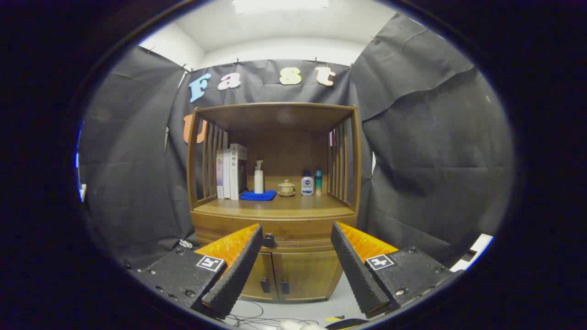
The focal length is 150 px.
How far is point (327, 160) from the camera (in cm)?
77.3
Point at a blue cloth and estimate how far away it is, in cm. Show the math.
Location: (249, 196)
Opposite edges: (240, 195), (275, 195)
Span in the image = 275 - 240 = 35 px
True span ~ 15.3 cm
Depth = focal length * true span / span in the image = 150 * 15.3 / 35 = 65.6 cm
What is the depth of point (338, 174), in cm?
60.9
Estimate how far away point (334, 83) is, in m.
1.136
